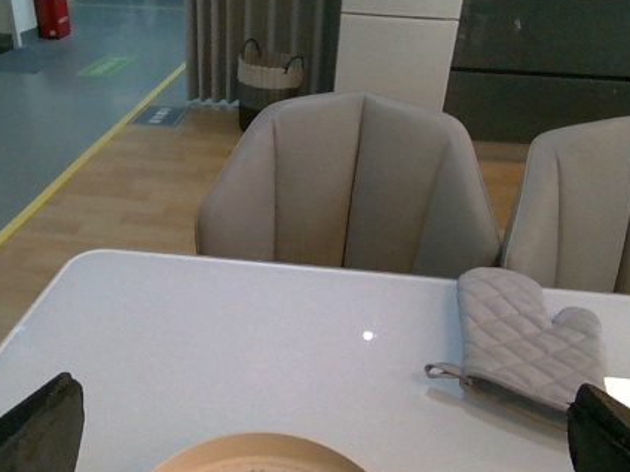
* **depth of point (x=425, y=174):** 92 centimetres
* **est. distance point (x=192, y=362) to point (x=549, y=400):** 36 centimetres
* **distance from point (x=397, y=448) to point (x=436, y=187):** 48 centimetres
